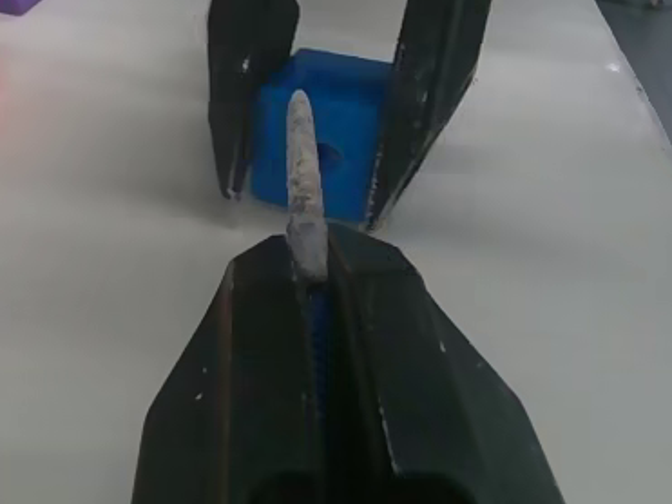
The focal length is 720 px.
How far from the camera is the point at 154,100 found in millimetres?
199

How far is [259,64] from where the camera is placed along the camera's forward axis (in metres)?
0.157

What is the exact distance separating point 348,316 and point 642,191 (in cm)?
14.8

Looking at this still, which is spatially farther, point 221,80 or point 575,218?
point 575,218

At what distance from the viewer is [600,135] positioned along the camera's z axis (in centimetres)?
21.8

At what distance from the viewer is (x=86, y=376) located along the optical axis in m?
0.130

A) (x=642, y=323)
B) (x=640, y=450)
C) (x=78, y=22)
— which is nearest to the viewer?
(x=640, y=450)

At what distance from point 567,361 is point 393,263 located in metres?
0.081

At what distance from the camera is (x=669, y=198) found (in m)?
0.199

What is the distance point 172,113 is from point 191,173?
28 millimetres

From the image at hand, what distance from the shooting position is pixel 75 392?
127 mm

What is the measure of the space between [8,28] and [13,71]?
0.029 metres

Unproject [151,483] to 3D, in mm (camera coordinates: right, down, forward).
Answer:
(-16, 20, 62)

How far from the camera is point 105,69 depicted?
209mm

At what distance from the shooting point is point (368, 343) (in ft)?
0.235

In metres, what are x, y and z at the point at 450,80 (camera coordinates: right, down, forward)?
(0.023, -0.034, 0.145)

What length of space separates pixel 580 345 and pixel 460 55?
64mm

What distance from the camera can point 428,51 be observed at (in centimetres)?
14.5

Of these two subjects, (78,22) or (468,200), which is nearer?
(468,200)

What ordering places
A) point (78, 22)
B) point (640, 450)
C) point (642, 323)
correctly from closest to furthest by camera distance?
point (640, 450)
point (642, 323)
point (78, 22)

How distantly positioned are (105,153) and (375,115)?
7.2 centimetres

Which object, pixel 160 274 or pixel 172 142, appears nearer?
pixel 160 274

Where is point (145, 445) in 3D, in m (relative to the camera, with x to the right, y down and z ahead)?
(-0.018, 0.018, 0.066)
